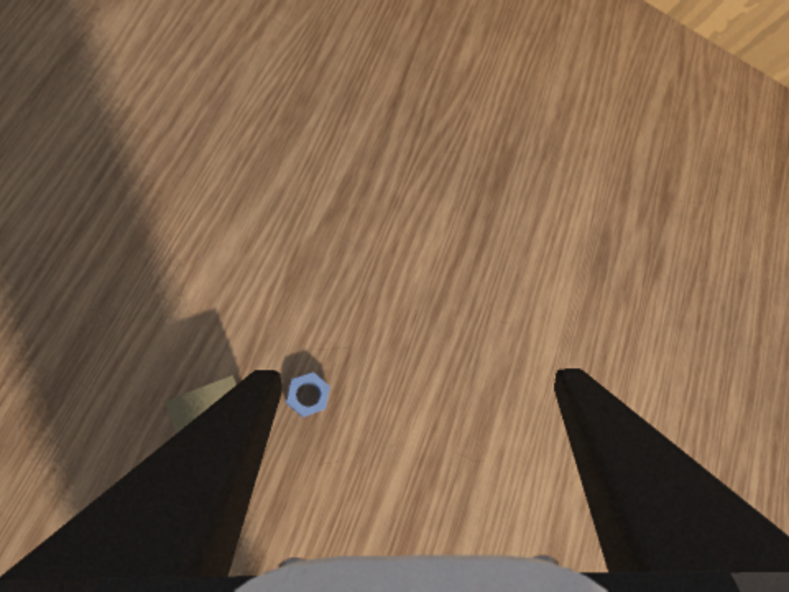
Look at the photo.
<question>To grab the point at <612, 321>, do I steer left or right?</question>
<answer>right</answer>
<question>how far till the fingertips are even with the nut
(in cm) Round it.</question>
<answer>17 cm</answer>
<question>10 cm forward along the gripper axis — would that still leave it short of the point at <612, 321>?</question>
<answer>yep</answer>
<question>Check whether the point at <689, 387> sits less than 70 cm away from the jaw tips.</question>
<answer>yep</answer>
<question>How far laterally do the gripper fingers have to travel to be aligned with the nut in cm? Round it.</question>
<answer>left: 7 cm</answer>
